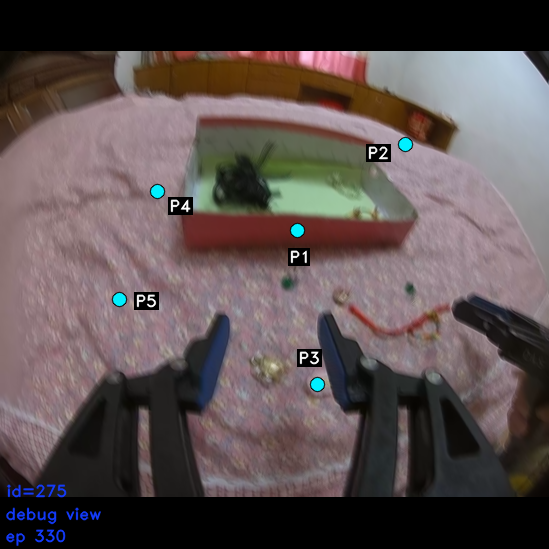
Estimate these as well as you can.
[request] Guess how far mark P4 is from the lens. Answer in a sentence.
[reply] It's 23.9 centimetres away.
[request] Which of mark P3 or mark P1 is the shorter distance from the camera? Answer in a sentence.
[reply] I'd say mark P3.
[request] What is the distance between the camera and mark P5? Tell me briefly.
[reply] Depth: 15.9 centimetres.
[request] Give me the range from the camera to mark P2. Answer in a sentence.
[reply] The depth is 55.6 centimetres.
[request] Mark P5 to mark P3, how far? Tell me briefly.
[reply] Looks like 17.3 centimetres.
